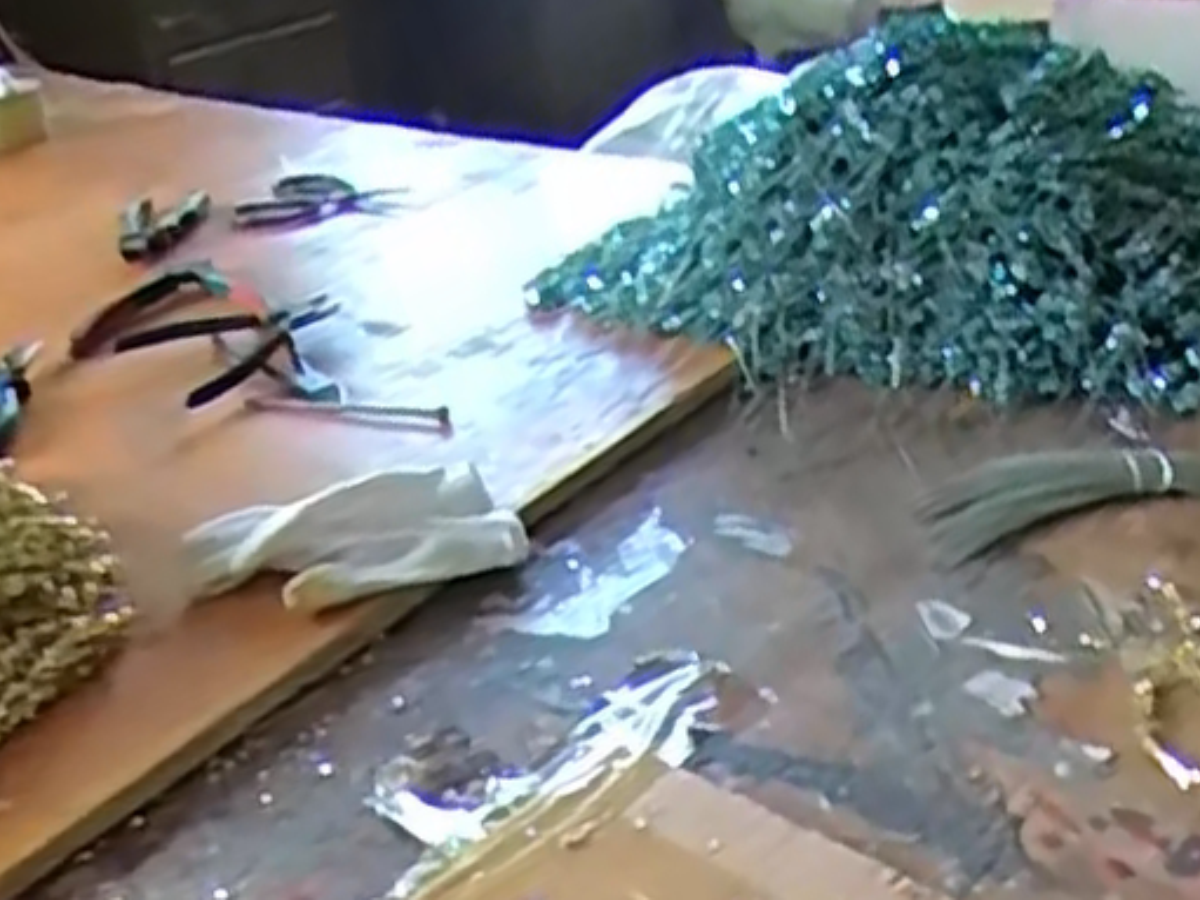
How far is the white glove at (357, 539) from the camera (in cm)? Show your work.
Opposite edges: (192, 589), (514, 513)
Physical span ≈ 16.4 cm
Span in pixels = sqrt((514 - 192)^2 + (589 - 513)^2) = 331 px
Focal length ≈ 1480 px
Depth = focal length * physical span / span in pixels = 1480 * 16.4 / 331 = 73.3 cm
